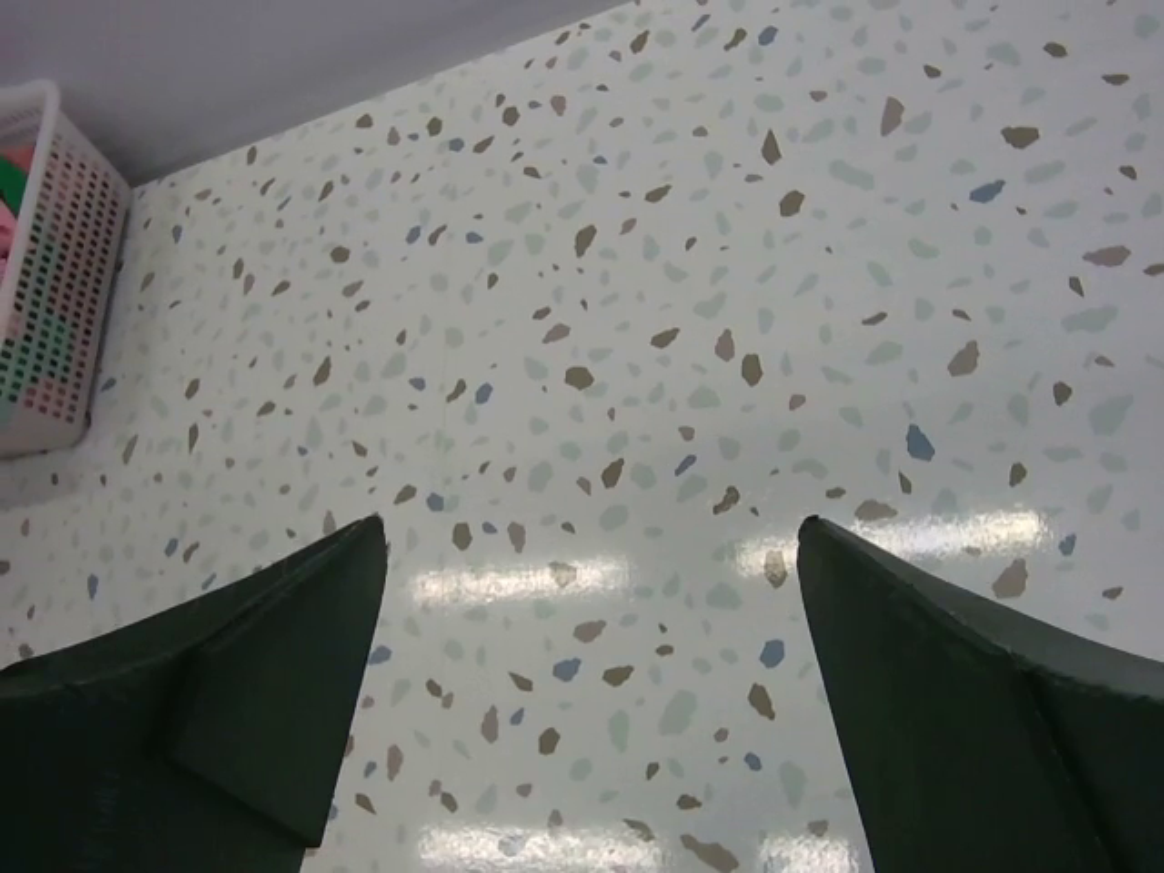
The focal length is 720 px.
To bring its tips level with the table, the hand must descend 27.1 centimeters.
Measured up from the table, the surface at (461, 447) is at 0.0 centimeters.
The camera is 41.0 centimeters above the table.
